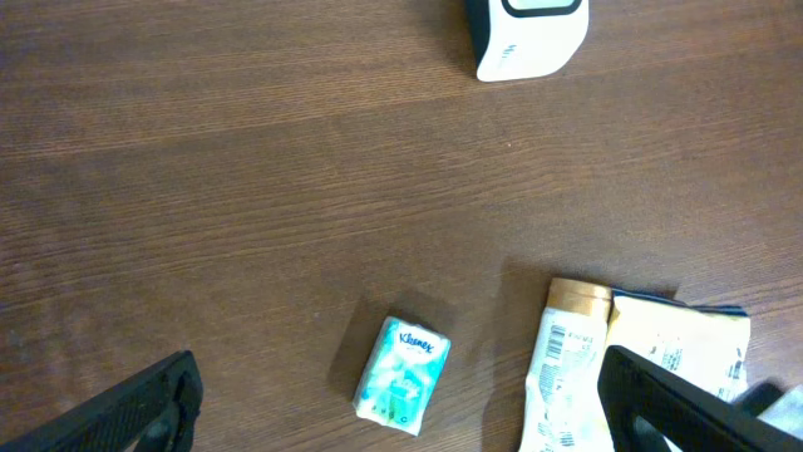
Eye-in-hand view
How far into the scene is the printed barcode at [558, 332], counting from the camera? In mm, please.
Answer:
333
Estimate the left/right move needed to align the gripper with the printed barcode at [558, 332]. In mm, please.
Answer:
128 to the right
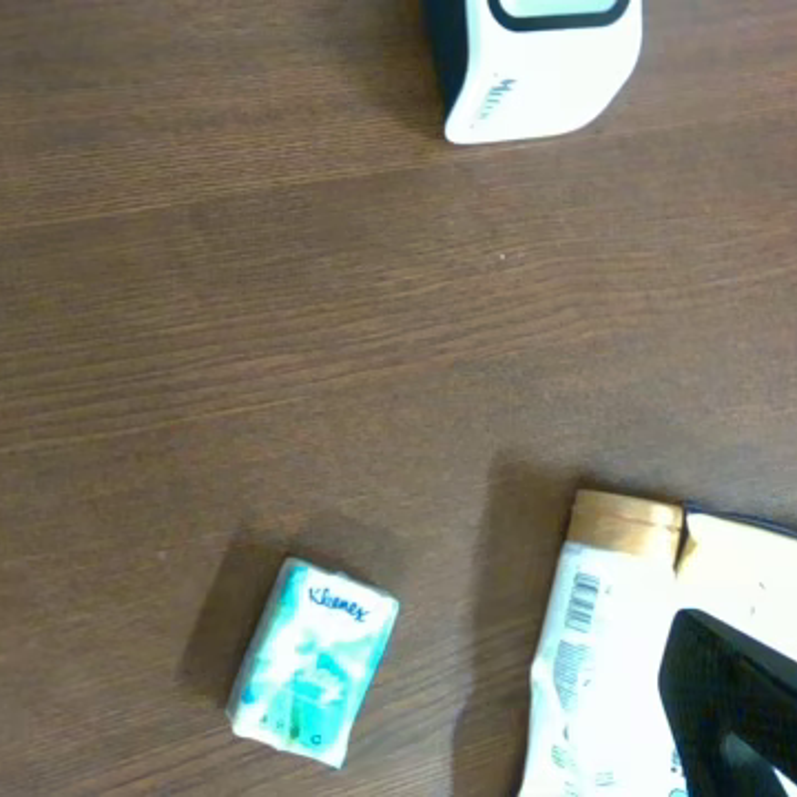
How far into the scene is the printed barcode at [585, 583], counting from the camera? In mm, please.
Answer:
334
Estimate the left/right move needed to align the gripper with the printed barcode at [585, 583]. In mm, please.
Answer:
127 to the right
